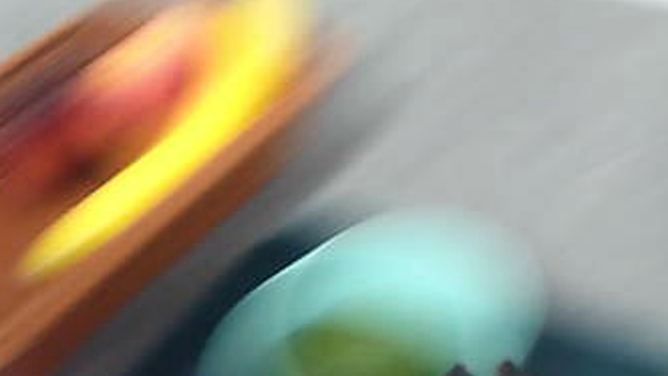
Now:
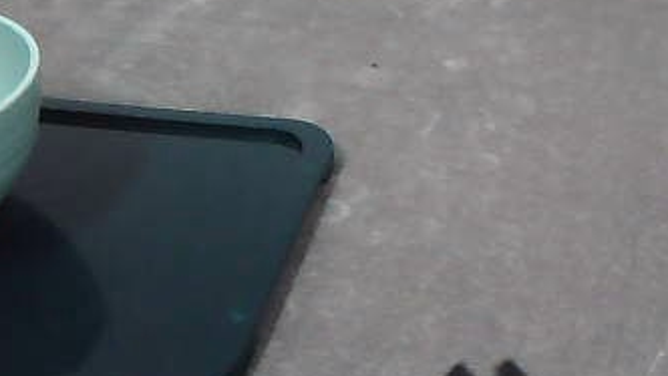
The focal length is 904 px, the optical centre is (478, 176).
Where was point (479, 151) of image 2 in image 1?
out of view
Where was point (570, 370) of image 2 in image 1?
out of view
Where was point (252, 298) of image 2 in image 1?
out of view
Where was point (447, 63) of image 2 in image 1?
out of view
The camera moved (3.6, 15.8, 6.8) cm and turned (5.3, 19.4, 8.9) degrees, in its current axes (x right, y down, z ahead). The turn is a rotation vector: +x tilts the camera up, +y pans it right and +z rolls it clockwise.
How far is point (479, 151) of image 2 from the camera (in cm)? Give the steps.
Match in image 1: out of view, so can't triangulate
Depth by eye ≈ 38.5 cm
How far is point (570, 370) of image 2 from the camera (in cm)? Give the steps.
Match in image 1: out of view, so can't triangulate
Depth by eye ≈ 28.2 cm
